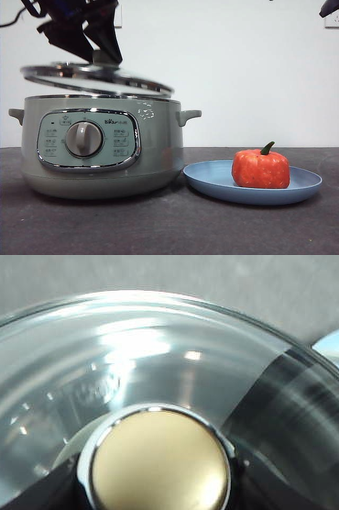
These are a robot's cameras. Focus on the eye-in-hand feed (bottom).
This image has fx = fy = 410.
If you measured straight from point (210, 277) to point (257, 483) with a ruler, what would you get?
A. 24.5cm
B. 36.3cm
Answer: B.
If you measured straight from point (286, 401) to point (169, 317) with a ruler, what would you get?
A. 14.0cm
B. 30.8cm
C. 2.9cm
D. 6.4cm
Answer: D.
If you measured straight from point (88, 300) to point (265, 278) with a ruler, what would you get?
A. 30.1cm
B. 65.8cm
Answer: A.
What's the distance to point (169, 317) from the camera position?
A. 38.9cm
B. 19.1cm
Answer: B.
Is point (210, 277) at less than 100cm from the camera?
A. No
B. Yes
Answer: B.
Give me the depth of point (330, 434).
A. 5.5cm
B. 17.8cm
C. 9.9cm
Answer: B.
